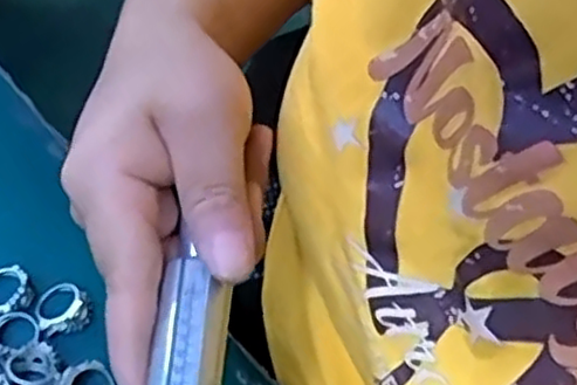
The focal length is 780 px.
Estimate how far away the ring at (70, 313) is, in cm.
33.9
